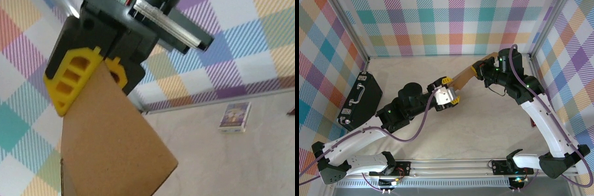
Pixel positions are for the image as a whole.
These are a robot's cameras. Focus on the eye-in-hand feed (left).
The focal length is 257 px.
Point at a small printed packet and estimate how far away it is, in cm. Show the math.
Location: (234, 117)
Endpoints: (223, 113), (247, 119)
Apparent size = √((247 - 223)² + (119 - 113)²) = 25 px
Real size ≈ 6.1 cm
Depth = focal length × real size / apparent size = 257 × 6.1 / 25 = 62.7 cm
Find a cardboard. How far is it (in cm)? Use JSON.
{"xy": [113, 162], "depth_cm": 9.9}
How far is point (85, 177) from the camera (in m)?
0.109
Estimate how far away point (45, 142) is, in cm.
68.4
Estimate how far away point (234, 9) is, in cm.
59.5
